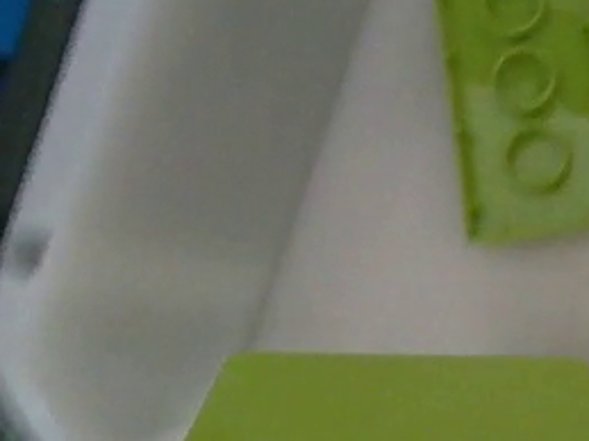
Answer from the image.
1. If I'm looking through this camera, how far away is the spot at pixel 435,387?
About 7.7 cm.
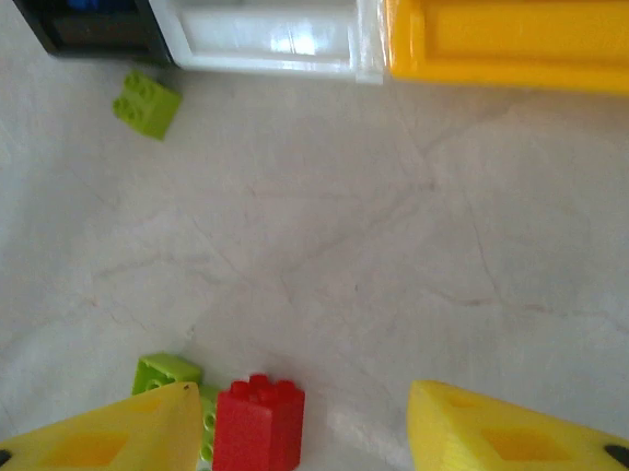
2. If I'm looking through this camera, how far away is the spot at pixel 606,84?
About 14.4 cm.
